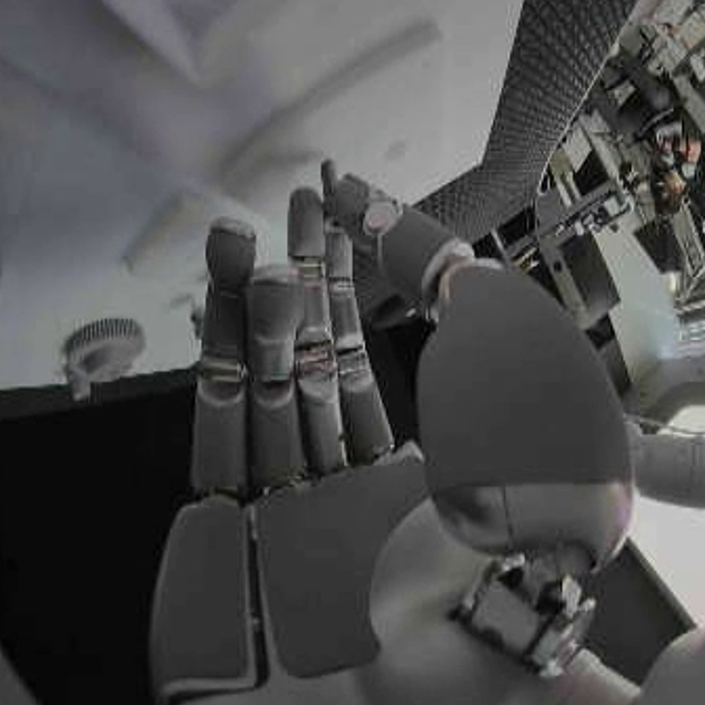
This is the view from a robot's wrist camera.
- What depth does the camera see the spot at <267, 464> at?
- around 9.2 cm
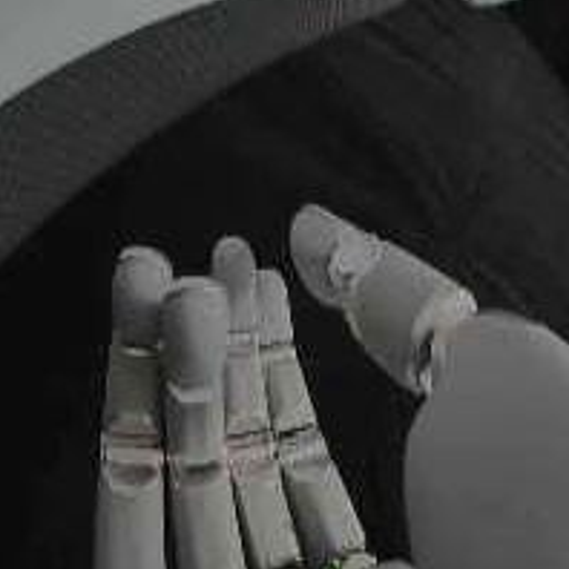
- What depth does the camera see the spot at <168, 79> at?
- around 29.4 cm
